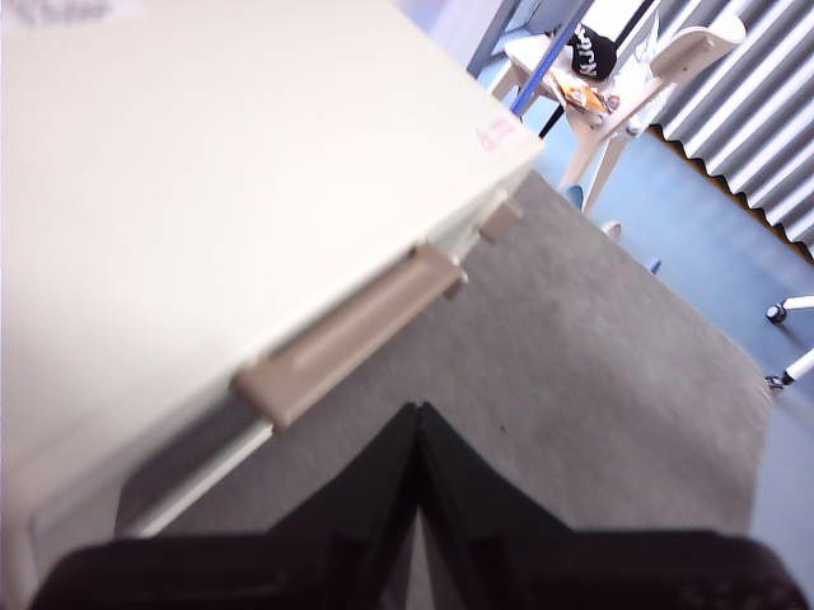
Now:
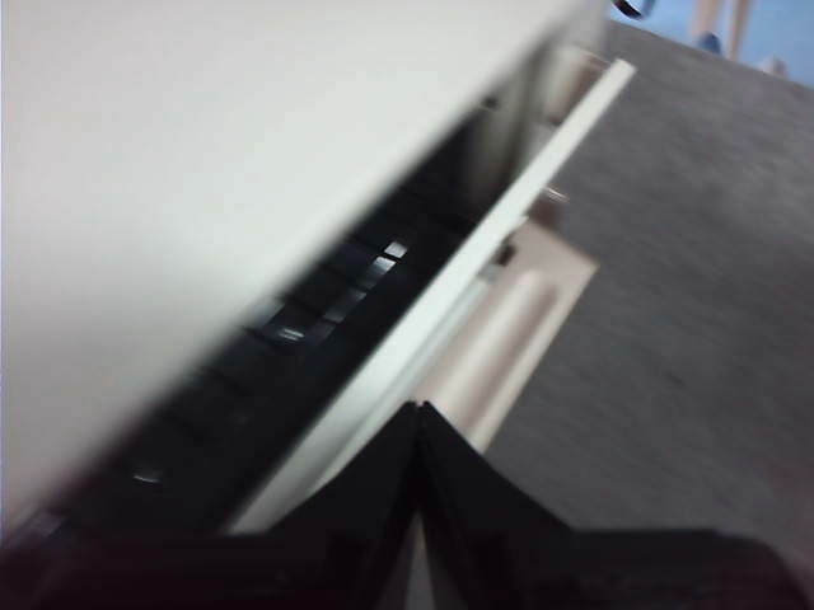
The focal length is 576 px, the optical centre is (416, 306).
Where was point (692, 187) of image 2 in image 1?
[541, 298]
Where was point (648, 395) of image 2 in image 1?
[482, 433]
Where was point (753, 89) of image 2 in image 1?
[595, 243]
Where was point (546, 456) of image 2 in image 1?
hidden
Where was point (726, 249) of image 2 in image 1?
[553, 348]
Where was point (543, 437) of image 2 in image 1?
hidden
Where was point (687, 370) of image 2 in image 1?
[511, 422]
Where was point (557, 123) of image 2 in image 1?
[483, 236]
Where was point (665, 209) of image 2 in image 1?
[522, 308]
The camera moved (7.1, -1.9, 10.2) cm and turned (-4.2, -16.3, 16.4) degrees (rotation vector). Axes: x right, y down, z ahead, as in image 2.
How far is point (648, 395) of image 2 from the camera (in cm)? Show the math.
Match in image 1: (482, 433)
Lens distortion: small
Corrected for the turn = (482, 433) rotated by (4.2, 16.3, -16.4) degrees = (685, 349)
Parallax in y = 349 - 395 = -46 px
Pixels from centre = 349 - 306 = 43 px
Depth = (focal length · move down - pixels from centre · move ahead) / parallax = (576 · (-1.9) - 43 · 10.2) / (-46) = (-1094.4 - 438.6) / (-46) = -1533 / (-46) = 33.3 cm
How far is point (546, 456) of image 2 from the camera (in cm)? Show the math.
Match in image 1: hidden, so can't triangulate
Estimated depth ≈ 31.7 cm
